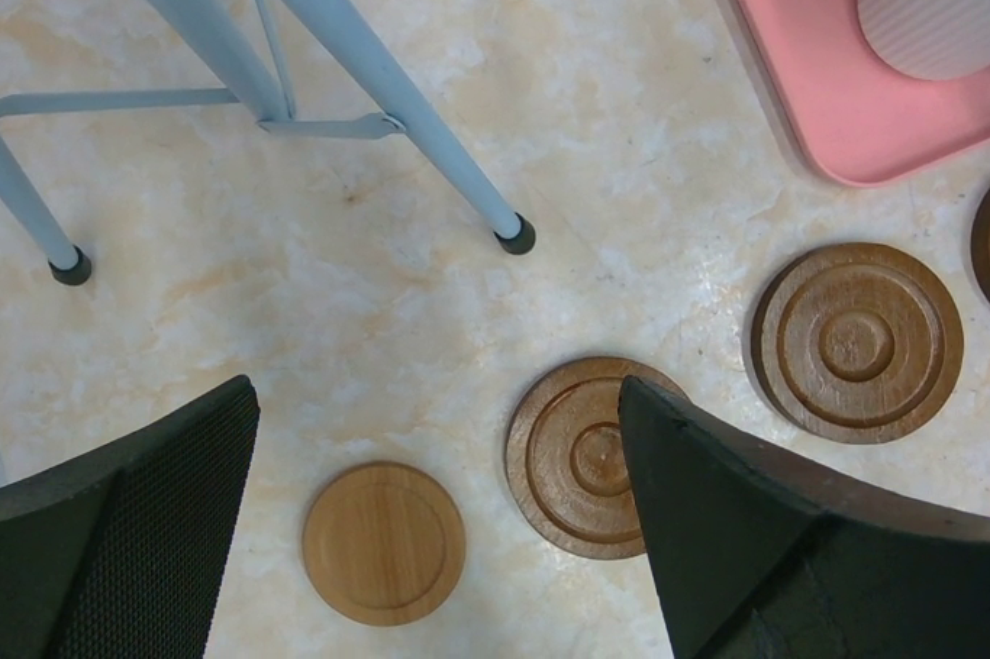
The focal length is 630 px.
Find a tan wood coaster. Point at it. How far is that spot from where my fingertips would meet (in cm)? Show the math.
Where the fingertips would meet: at (436, 393), depth ≈ 14.9 cm
Tan wood coaster: at (854, 326), depth ≈ 33.8 cm
Ahead = object depth - fingertip depth = 33.8 - 14.9 = 18.9 cm
Right of the fingertips ≈ 22.7 cm
Down from the fingertips ≈ -1.1 cm
Straight-line distance = √(ahead² + right² + down²) = √(18.9² + 22.7² + (-1.1)²) = 29.6 cm
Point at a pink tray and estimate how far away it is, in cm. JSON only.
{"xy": [880, 122], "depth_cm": 34.4}
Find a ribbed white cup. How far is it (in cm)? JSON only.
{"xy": [948, 15], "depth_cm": 29.3}
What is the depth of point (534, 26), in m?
0.351
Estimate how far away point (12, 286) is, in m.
0.355
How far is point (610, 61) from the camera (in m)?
0.350
